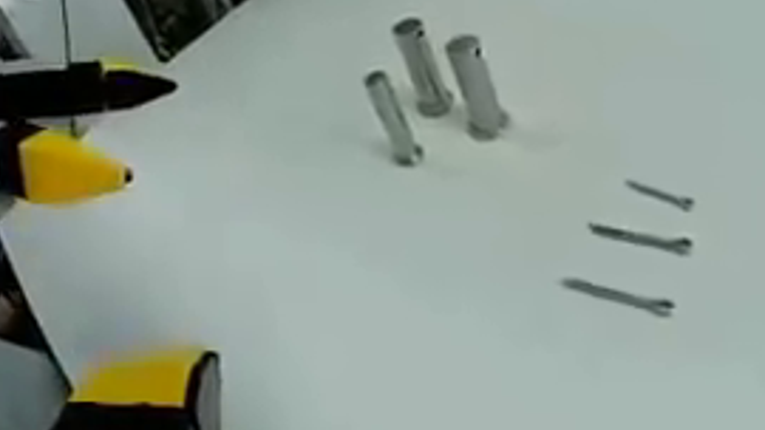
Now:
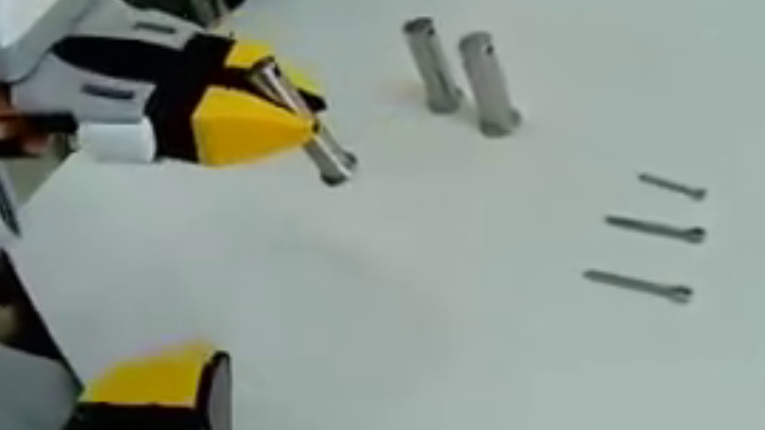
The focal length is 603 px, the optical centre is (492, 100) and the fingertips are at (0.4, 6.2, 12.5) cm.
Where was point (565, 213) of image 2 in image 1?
[551, 222]
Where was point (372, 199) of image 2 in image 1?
[360, 204]
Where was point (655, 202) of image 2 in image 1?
[641, 211]
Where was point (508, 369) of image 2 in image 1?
[486, 379]
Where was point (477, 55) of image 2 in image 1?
[465, 57]
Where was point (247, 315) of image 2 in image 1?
[236, 317]
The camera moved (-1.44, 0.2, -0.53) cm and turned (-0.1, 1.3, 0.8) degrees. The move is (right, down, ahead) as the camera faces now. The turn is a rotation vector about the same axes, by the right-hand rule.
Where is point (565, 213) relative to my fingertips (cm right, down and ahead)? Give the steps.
Match in image 1: (551, 222)
Lens distortion: small
With the camera's turn undone = (551, 222) rotated by (0.1, -1.3, -0.8) degrees = (539, 220)
Parallax in x = 539 − 565 = -26 px
Pixels from centre = 539 − 492 = 47 px
Depth = (focal length × move right − pixels from centre × move ahead) ÷ parallax = (603 × (-1.44) − 47 × (-0.53)) ÷ (-26) = (-868.32 − (-24.91)) ÷ (-26) = -843.41 ÷ (-26) = 32.4 cm
Right of the camera = (x − centre x) × depth ÷ focal length = (565 − 492) × 32.4 ÷ 603 = 3.9 cm
Down from the camera = (y − centre y) × depth ÷ focal length = (213 − 100) × 32.4 ÷ 603 = 6.1 cm
Offset = (right, down, depth) − fingertips = (3.9, 6.1, 32.4) − (0.4, 6.2, 12.5) = (3.5, -0.1, 19.9) cm
Between the fingers? no
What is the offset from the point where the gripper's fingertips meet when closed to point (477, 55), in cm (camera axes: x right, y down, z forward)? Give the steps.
Match in image 1: (465, 57)
Lens distortion: small
With the camera's turn undone = (465, 57) rotated by (0.1, -1.3, -0.8) degrees = (451, 56)
Parallax in x = 451 − 477 = -26 px
Pixels from centre = 451 − 492 = -41 px
Depth = (focal length × move right − pixels from centre × move ahead) ÷ parallax = (603 × (-1.44) − (-41) × (-0.53)) ÷ (-26) = (-868.32 − 21.73) ÷ (-26) = -890.05 ÷ (-26) = 34.2 cm
Right of the camera = (x − centre x) × depth ÷ focal length = (477 − 492) × 34.2 ÷ 603 = -0.9 cm
Down from the camera = (y − centre y) × depth ÷ focal length = (55 − 100) × 34.2 ÷ 603 = -2.6 cm
Offset = (right, down, depth) − fingertips = (-0.9, -2.6, 34.2) − (0.4, 6.2, 12.5) = (-1.3, -8.8, 21.7) cm
Between the fingers? no
